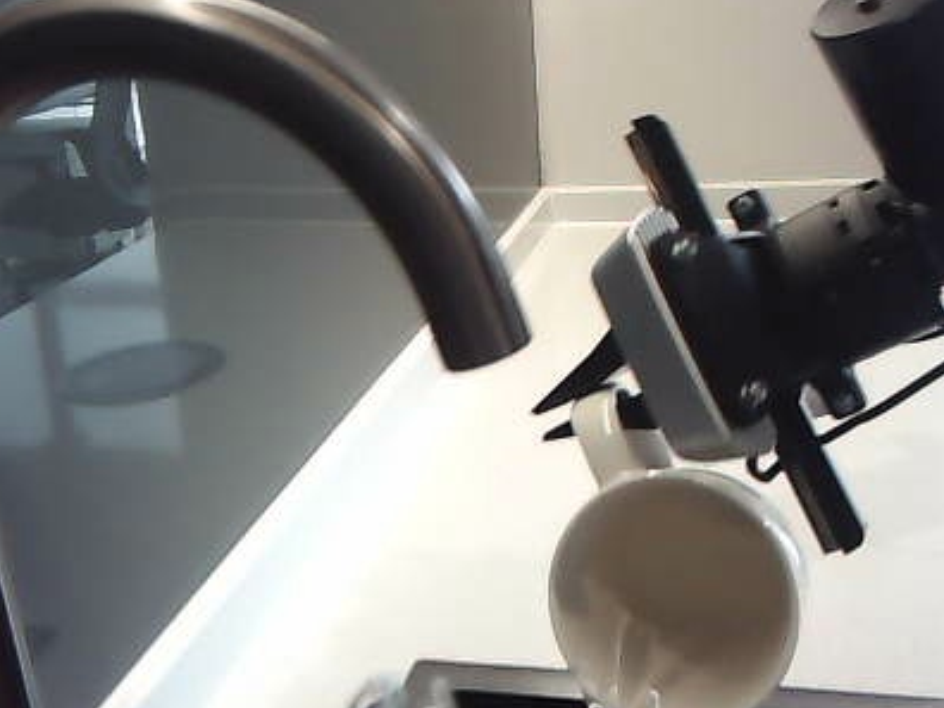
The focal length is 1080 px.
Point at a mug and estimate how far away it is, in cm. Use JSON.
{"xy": [675, 568], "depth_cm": 39.6}
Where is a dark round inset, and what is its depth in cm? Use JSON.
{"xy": [151, 370], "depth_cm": 61.5}
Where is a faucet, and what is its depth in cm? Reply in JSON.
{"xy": [225, 44], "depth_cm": 26.2}
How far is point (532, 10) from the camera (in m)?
1.51
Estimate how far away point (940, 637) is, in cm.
62.8
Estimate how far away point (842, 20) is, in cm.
35.2
